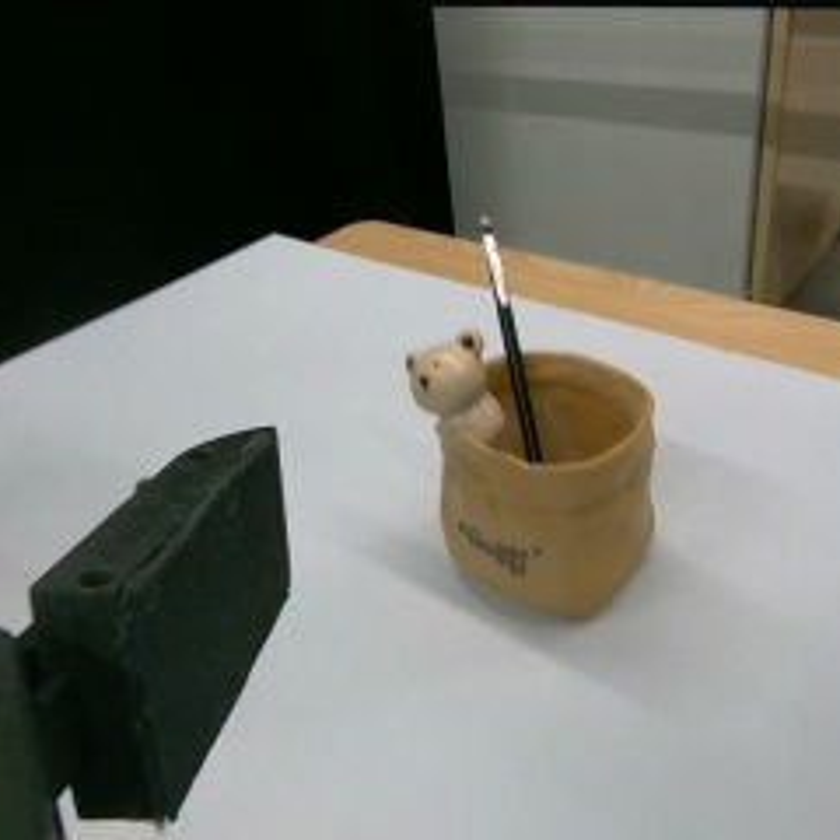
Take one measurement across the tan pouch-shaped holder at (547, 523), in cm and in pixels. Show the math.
Actual size ≈ 9.7 cm
Edge pixels: (547, 355), (547, 610)
Size in pixels = 610 − 355 = 255 px
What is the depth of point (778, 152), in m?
1.40
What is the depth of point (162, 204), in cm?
118.8
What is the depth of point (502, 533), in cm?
26.8
